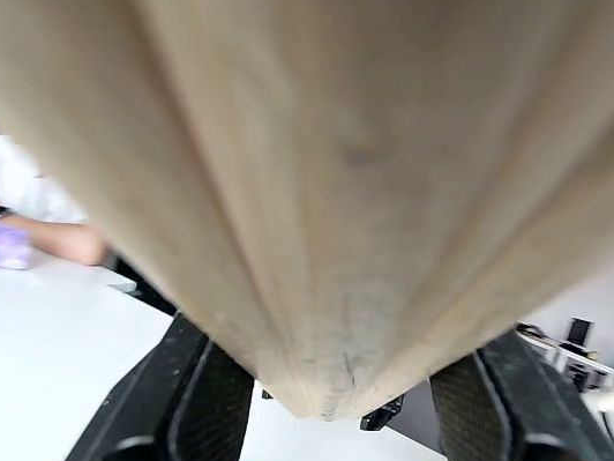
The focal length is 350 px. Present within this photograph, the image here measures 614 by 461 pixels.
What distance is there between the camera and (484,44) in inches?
1.27

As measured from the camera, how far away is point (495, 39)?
0.105ft

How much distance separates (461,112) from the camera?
35 millimetres

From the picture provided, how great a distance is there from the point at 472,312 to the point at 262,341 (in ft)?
0.121

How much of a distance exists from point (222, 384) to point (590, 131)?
67mm

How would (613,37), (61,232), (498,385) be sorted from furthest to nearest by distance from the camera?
(61,232) > (498,385) > (613,37)

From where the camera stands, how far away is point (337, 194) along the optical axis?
0.133ft

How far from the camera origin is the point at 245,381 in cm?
7.5

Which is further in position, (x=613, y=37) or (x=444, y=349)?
(x=444, y=349)

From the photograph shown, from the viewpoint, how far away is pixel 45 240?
82.1 cm

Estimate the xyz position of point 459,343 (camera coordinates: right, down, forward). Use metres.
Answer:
(0.028, 0.020, 0.060)

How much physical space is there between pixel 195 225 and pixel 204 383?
0.099 feet

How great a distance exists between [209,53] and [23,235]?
850mm

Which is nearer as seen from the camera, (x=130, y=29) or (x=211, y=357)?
(x=130, y=29)

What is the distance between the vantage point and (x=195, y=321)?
0.061m

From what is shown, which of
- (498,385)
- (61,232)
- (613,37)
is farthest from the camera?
(61,232)

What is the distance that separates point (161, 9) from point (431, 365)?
0.226 feet

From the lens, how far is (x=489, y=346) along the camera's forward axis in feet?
0.195

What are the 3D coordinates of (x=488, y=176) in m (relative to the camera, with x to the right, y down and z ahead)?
(0.020, -0.006, 0.039)

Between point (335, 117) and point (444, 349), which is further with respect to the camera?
point (444, 349)

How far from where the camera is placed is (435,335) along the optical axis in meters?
0.060

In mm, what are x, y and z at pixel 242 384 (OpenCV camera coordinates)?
(-14, 33, 74)
